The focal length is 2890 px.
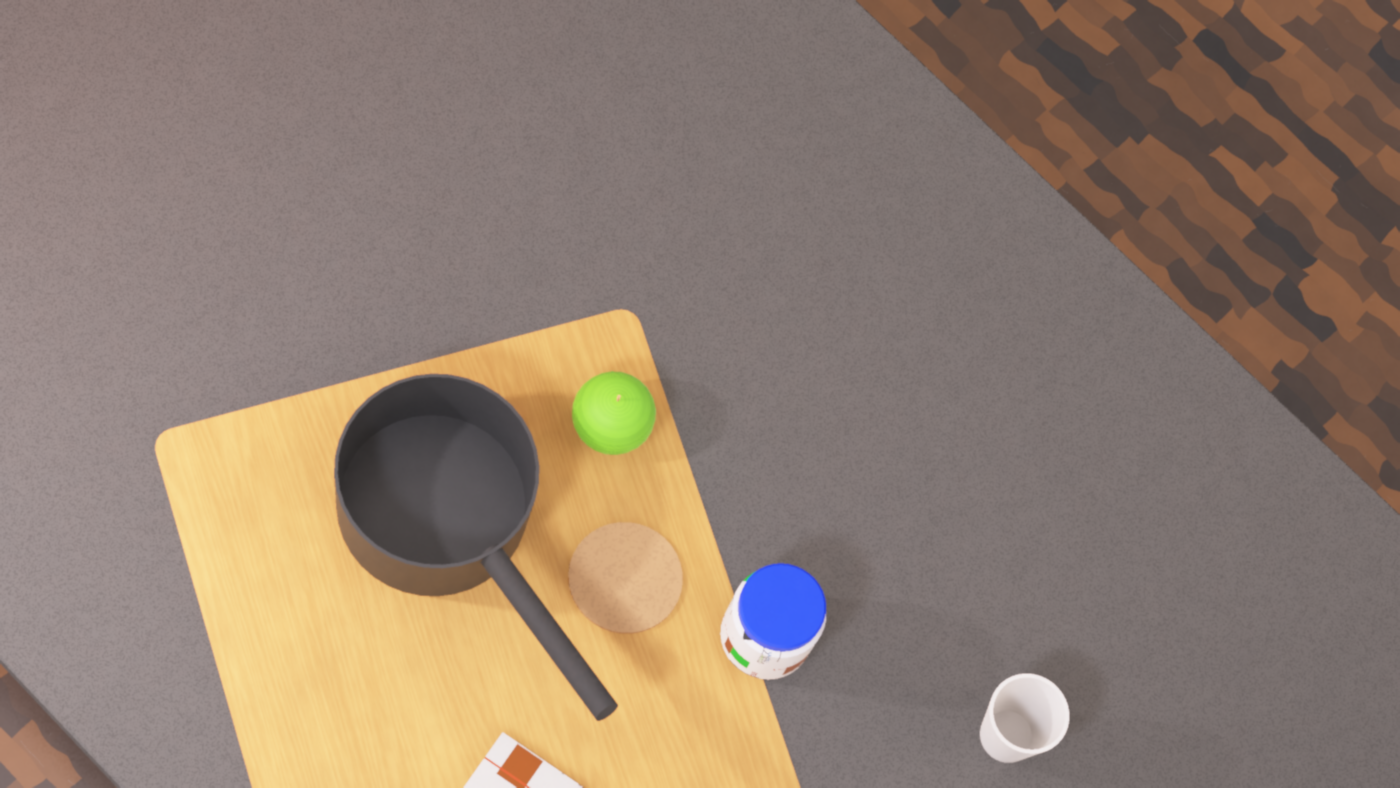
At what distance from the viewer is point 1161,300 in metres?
2.635

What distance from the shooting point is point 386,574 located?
7.936 feet

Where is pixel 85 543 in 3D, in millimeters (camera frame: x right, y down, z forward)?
(-518, 126, 2431)

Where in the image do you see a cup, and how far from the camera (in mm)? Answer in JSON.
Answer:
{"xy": [1024, 718], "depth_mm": 2480}

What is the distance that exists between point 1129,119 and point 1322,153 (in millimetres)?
241

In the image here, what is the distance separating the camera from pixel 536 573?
247.2 centimetres

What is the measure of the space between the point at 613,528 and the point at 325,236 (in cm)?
36.7

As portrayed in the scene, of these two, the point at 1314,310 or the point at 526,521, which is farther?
the point at 1314,310

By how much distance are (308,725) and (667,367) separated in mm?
447

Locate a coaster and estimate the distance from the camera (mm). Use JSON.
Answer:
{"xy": [625, 577], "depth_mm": 2476}

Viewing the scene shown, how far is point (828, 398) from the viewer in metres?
2.561

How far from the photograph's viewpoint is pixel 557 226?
2.584 meters

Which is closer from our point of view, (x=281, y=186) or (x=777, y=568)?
(x=777, y=568)

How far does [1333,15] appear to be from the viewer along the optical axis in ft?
11.694

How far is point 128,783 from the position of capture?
2.368m

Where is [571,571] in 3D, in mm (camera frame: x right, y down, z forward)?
(-110, 152, 2472)

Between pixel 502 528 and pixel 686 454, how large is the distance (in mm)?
177

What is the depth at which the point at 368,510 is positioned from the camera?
246.7 cm

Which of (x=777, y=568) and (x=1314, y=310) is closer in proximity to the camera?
(x=777, y=568)
